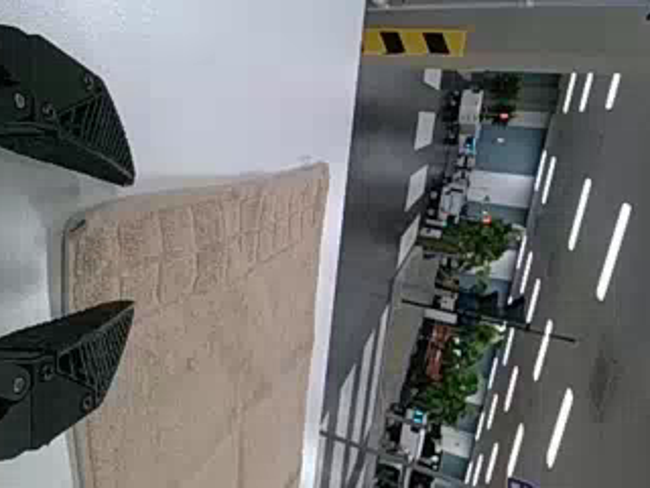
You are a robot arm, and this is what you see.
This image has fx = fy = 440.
Operator: Checking: how far is point column 616, row 92 from my camera right now? (in m)
Robot: 7.36 metres
Operator: Find the depth of point column 533, row 96. (in m)
Robot: 13.57 metres
Operator: Please report the distance between the lens and point column 153, row 112. (in m)
Robot: 0.24 metres
Operator: how far away is point column 492, row 155 from the camera in this shot
(in m)
Robot: 14.44 metres
Operator: how far away is point column 258, row 169 from the camera in this shot
(in m)
Robot: 0.36 metres
Operator: How far does point column 5, row 281 lie from the point of view of this shot? (in m)
Robot: 0.19 metres
